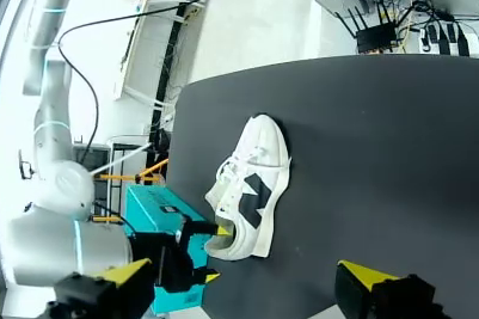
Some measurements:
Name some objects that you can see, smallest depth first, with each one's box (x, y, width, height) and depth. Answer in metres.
- white sneaker: [205, 115, 85, 145]; 0.456 m
- teal box: [125, 185, 83, 129]; 0.696 m

